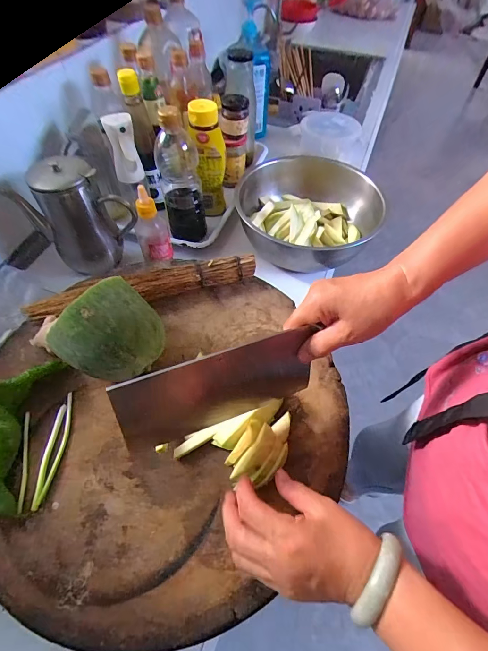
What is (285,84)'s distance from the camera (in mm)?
994

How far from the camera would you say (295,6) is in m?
1.191

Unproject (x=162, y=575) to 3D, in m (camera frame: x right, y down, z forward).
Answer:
(-0.079, 0.242, 0.330)

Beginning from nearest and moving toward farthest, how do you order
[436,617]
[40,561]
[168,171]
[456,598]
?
[436,617], [456,598], [40,561], [168,171]

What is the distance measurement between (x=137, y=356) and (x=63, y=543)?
19.9 centimetres

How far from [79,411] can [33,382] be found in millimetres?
64

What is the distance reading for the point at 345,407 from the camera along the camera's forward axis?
0.429m

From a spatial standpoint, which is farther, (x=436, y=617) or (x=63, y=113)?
(x=63, y=113)

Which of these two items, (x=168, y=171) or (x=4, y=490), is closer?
(x=4, y=490)

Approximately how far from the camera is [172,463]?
1.295 ft

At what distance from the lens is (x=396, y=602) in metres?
0.253

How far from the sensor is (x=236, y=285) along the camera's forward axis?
53.1cm

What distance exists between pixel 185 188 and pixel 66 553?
567 mm

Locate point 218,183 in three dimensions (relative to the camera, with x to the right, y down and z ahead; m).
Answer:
(-0.052, -0.293, 0.703)

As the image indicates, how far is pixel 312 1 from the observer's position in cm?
123.2

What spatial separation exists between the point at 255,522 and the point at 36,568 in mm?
227

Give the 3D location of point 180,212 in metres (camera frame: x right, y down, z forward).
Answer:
(-0.127, -0.225, 0.679)

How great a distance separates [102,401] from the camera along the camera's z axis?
0.430 m

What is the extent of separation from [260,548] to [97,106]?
0.833 meters

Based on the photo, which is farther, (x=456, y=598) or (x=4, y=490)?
(x=4, y=490)

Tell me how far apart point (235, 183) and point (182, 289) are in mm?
417

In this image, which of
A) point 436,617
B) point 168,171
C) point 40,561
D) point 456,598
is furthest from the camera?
point 168,171
